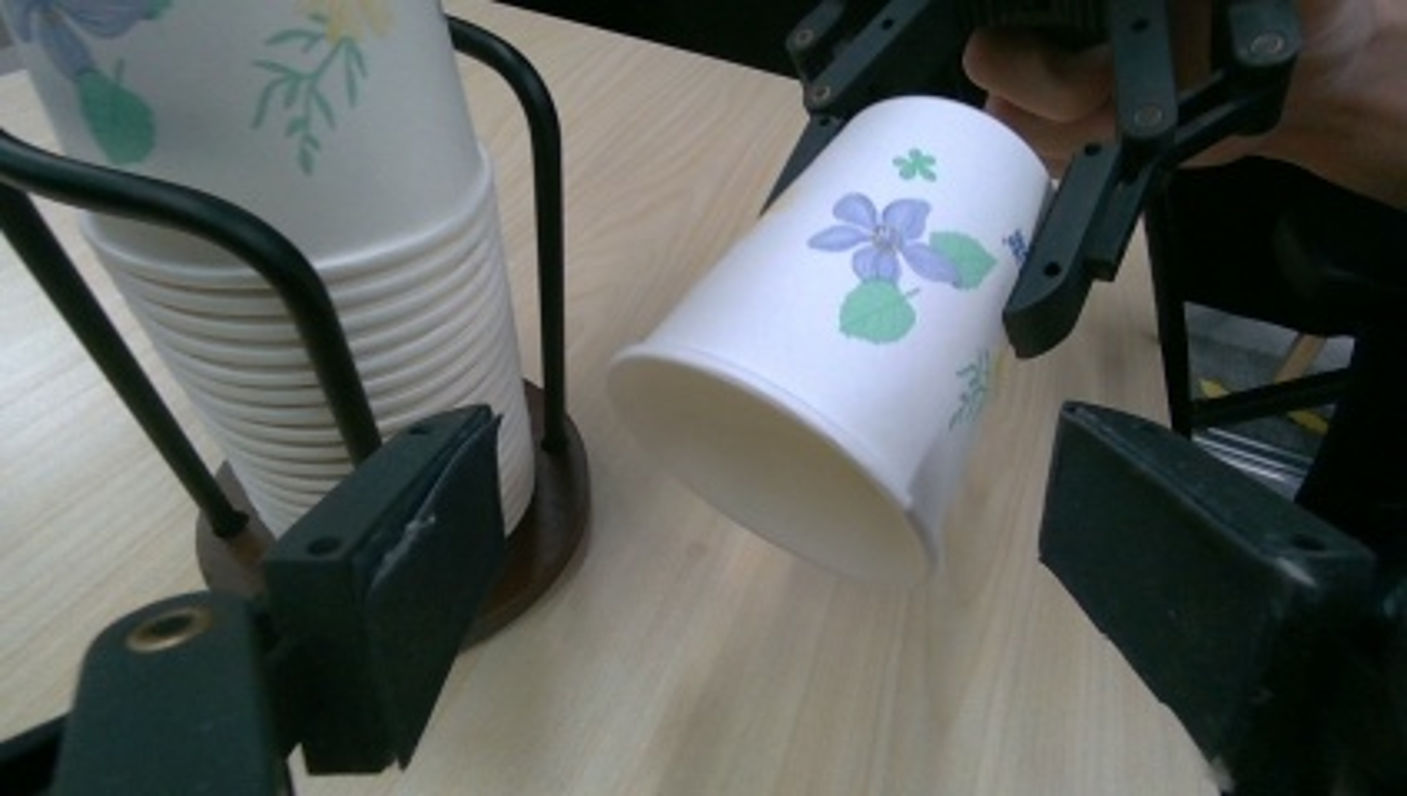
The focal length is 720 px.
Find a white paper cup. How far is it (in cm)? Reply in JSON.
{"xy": [804, 386], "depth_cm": 10.6}
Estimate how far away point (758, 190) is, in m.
0.387
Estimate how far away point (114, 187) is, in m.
0.098
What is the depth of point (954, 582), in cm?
22.3
